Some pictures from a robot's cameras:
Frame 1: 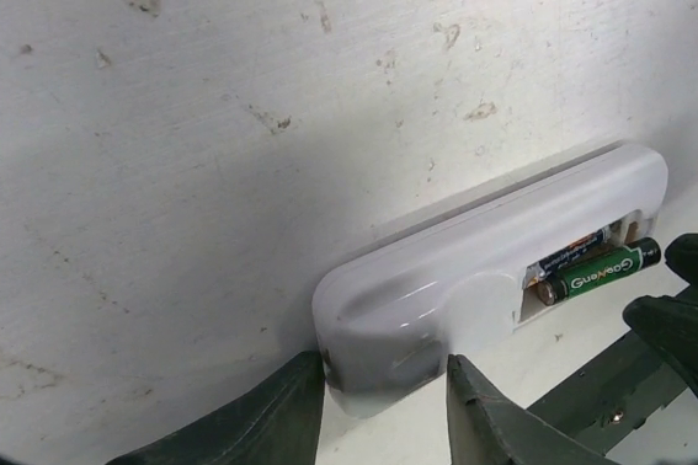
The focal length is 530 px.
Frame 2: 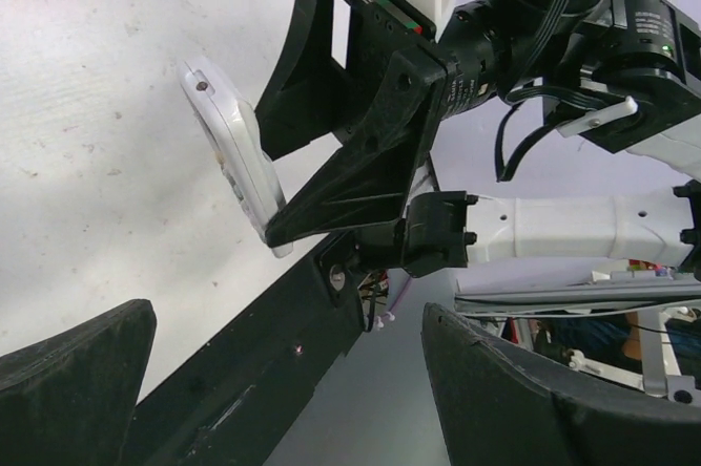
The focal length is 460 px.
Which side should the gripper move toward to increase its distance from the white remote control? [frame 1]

left

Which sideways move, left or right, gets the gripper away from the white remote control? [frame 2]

right

